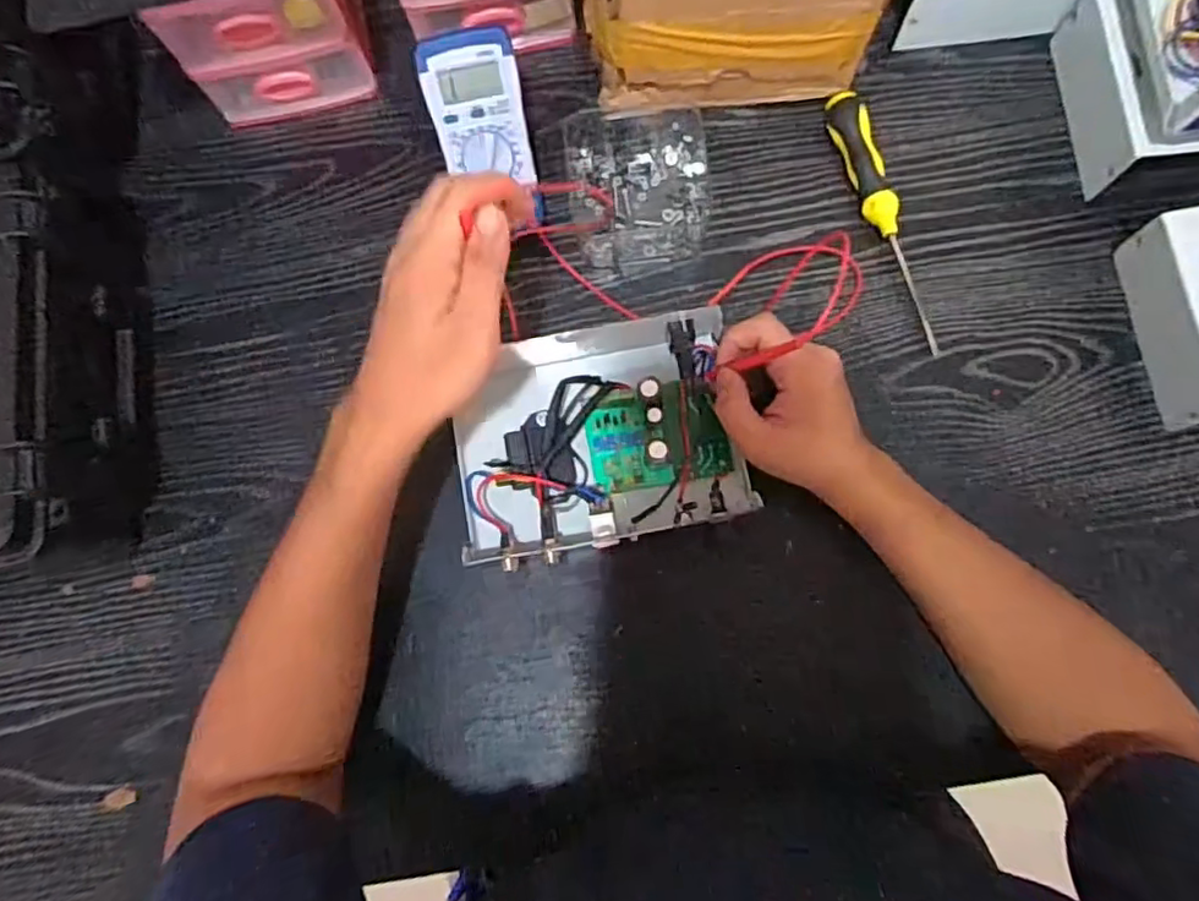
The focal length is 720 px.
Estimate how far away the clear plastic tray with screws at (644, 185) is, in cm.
56.5
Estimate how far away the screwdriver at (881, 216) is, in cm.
54.1
